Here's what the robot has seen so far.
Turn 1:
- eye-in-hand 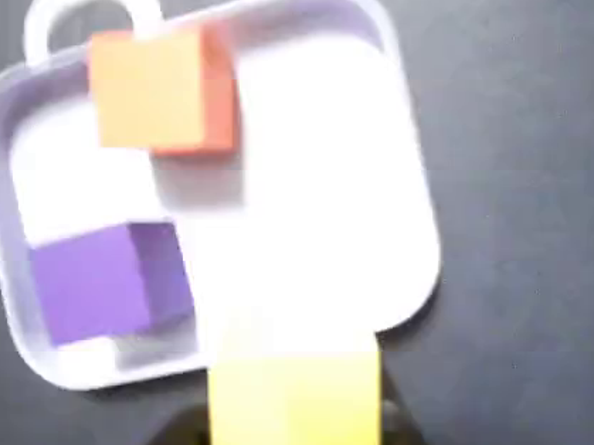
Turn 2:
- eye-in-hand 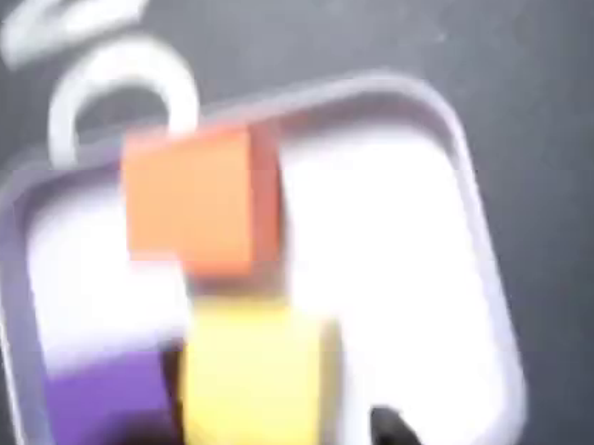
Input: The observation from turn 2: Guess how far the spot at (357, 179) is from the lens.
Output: Estimated at 138 mm.
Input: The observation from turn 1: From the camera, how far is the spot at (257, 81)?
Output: Maybe 138 mm.
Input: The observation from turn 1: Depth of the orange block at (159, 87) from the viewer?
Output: 117 mm, roughly.
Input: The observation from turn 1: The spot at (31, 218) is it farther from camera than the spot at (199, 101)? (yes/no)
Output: Yes
